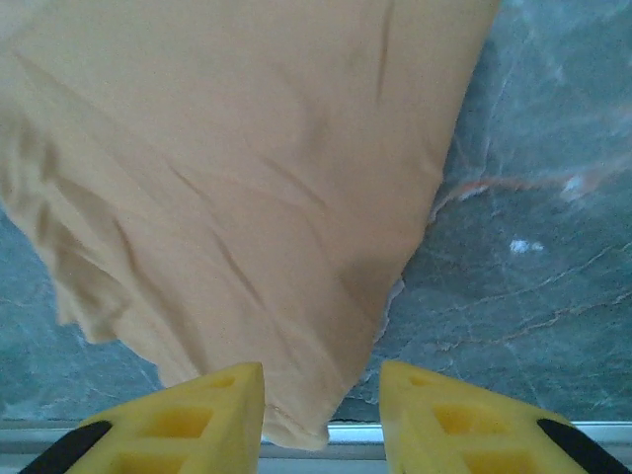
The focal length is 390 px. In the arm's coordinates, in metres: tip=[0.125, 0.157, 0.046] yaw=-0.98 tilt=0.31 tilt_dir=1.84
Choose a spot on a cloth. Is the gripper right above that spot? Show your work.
Cloth: at (220, 165)
Going straight down, the gripper lands at: (351, 310)
Error right in the image ≈ -0.041 m
Error up in the image ≈ 0.044 m
Image right, in the arm's axes = (cos(yaw), sin(yaw)) = (cos(-0.98), sin(-0.98)) = (0.557, -0.830)
Image up, in the arm's axes = (-sin(yaw), cos(yaw)) = (0.830, 0.557)
Move = error right * image right + error up * image up = -0.041 * (0.557, -0.830) + 0.044 * (0.830, 0.557) = (0.014, 0.059) m
New position = tip + move = (0.125, 0.157) + (0.014, 0.059) = (0.139, 0.216) m
Length of the move = sqrt(0.014^2 + 0.059^2) = 0.061 m
Lined up (within 0.02 m)? 0.061 >= 0.02, so no
